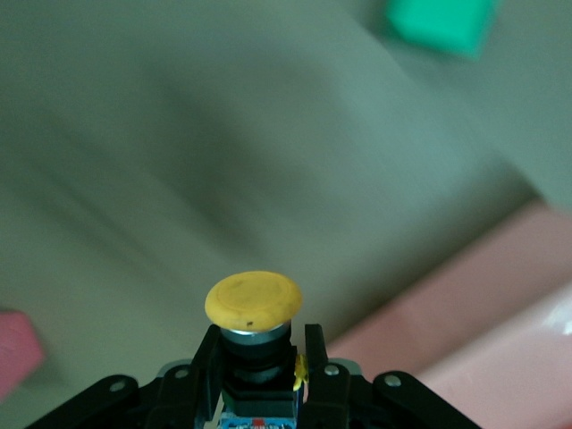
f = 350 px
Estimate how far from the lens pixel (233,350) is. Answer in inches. roughly 6in
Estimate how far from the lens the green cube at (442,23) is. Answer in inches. roughly 8in
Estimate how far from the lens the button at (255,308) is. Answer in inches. roughly 5in
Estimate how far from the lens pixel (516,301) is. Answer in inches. roughly 12in
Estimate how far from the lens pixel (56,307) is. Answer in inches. roughly 14in
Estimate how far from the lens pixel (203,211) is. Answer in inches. roughly 12in
